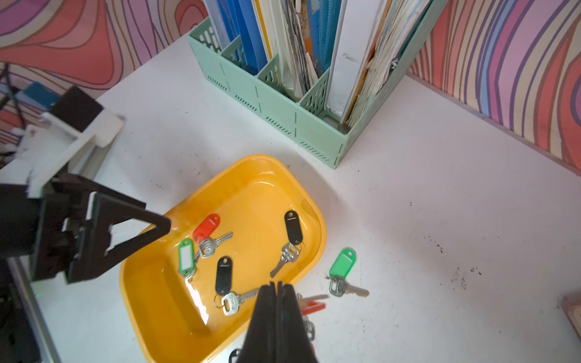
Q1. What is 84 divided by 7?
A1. It's 12.

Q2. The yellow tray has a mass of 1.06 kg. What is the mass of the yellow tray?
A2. 1.06 kg

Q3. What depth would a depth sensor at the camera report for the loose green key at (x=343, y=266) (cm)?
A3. 28.9 centimetres

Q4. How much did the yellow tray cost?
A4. I can't tell its price.

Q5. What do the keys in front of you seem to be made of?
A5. The keys seem to be made of silver-coloured metal.

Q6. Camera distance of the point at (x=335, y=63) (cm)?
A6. 28.0 centimetres

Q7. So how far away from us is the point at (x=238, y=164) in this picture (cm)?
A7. 28.8 centimetres

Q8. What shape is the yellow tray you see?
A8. The yellow tray is a rectangle with rounded corners.

